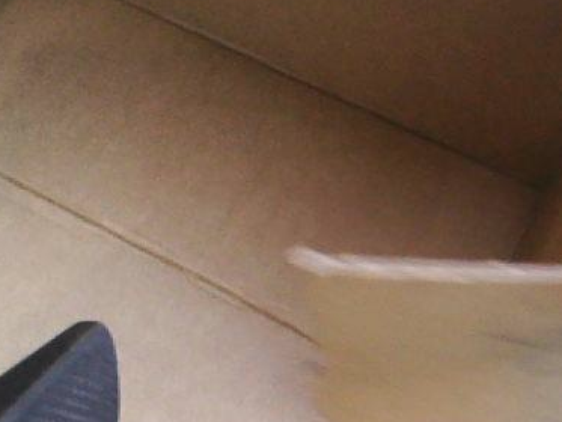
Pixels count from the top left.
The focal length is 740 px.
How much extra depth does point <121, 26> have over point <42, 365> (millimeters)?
242
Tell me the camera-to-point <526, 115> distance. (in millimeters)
243
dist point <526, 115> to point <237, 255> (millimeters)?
125
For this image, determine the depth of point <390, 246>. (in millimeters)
296
